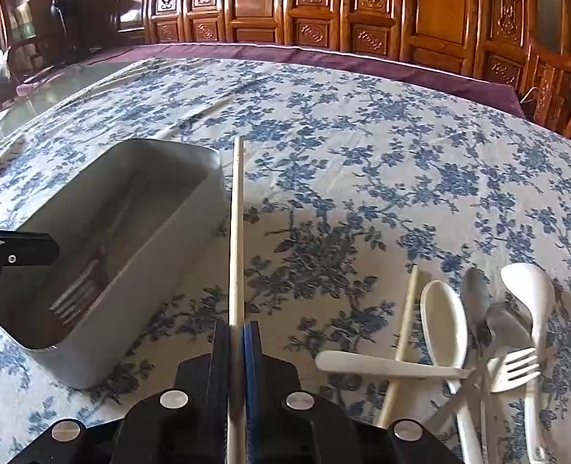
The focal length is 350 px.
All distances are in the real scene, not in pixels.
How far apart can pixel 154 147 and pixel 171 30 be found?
1.408 m

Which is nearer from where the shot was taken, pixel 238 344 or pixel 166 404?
pixel 166 404

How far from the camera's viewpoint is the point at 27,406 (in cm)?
16.0

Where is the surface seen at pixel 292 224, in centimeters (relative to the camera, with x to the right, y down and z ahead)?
(0.6, -0.6, 28.8)

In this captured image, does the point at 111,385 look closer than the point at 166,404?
No

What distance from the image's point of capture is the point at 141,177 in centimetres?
32.1

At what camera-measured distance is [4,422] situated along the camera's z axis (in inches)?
5.81

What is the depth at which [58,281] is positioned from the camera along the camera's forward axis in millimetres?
240

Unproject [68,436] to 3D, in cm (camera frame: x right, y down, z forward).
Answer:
(-4.6, 4.5, 5.4)

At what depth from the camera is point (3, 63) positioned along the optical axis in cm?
120.1

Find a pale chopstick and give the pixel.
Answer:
(236, 227)

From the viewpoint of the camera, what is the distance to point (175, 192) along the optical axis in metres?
0.316

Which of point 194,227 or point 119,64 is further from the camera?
point 119,64

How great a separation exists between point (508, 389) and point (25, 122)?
820mm

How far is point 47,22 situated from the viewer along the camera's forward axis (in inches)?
50.43

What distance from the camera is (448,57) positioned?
978mm

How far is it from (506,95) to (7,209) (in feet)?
4.016

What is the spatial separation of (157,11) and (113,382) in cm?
169.2
